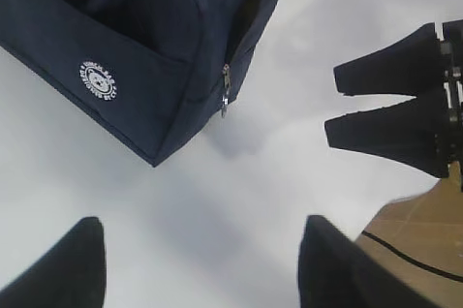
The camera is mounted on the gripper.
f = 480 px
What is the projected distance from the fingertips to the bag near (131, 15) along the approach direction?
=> 21 centimeters
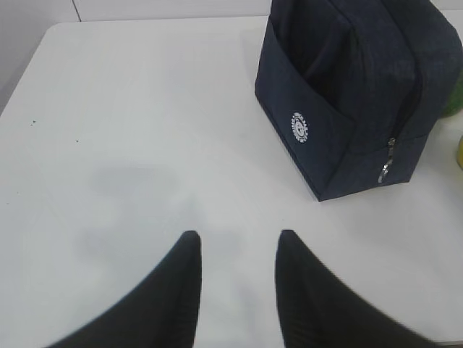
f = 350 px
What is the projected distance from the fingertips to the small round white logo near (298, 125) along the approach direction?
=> 29 centimeters
